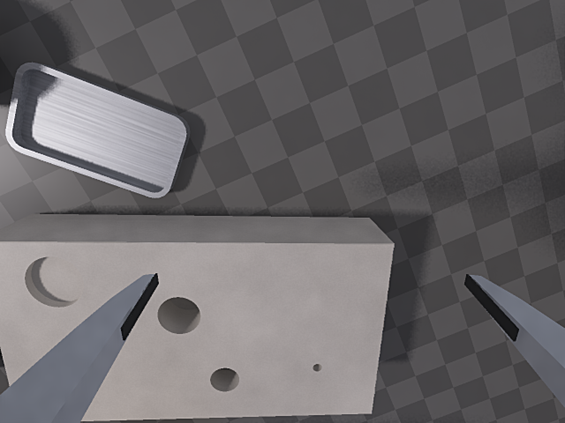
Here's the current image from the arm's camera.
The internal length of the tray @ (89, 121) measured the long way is 8.7 centimetres.
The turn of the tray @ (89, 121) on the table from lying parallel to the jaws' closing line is 21°.
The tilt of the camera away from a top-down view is 17°.
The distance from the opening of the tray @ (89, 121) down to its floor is 0.8 centimetres.
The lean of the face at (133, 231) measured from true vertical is 0°.
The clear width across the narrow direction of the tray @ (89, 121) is 4.4 centimetres.
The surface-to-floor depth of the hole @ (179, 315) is 2.5 centimetres.
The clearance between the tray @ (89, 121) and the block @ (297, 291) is 1.4 centimetres.
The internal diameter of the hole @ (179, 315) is 2.4 centimetres.
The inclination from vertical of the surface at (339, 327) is 90°.
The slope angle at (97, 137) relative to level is 0°.
